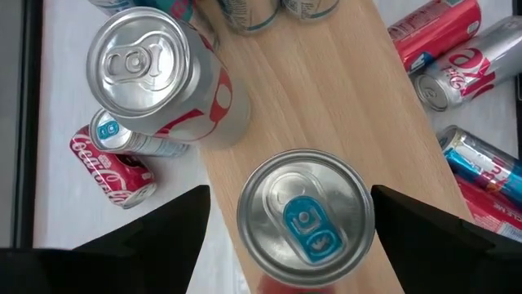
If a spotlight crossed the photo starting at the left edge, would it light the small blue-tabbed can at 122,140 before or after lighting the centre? Before
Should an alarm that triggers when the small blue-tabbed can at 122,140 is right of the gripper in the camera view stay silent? Yes
